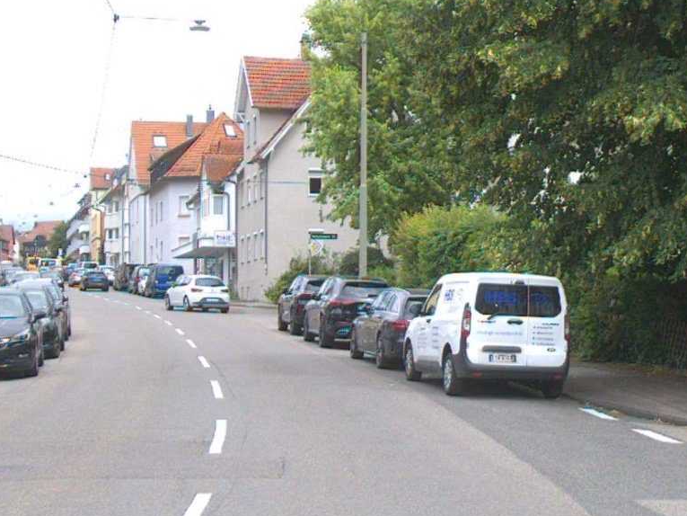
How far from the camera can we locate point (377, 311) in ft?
93.4

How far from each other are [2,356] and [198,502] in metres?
14.7

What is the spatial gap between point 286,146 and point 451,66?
1969 inches

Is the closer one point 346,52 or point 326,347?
point 326,347

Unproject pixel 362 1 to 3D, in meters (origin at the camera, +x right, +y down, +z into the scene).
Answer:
(0.77, -9.70, 57.73)

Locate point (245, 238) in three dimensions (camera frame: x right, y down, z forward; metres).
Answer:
(-5.39, -1.01, 80.24)

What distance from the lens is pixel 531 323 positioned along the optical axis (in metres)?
21.3

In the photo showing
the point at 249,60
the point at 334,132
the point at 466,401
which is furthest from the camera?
the point at 249,60

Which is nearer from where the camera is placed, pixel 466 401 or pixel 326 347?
pixel 466 401

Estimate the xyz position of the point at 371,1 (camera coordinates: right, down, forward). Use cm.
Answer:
(113, -975, 5796)

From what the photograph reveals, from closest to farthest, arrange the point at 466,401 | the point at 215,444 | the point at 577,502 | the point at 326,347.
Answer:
the point at 577,502, the point at 215,444, the point at 466,401, the point at 326,347

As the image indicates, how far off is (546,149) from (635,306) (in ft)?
16.5

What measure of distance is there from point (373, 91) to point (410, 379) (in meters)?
37.0

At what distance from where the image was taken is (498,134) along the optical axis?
891 inches

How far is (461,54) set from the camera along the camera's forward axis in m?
22.6

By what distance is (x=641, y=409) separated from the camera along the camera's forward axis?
20.3 metres

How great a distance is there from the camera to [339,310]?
3288cm

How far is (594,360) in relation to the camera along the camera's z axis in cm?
2773

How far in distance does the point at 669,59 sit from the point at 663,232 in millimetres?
4090

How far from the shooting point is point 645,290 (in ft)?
84.5

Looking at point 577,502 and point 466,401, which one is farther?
point 466,401

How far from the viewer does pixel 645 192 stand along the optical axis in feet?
70.5

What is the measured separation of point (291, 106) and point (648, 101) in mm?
56366
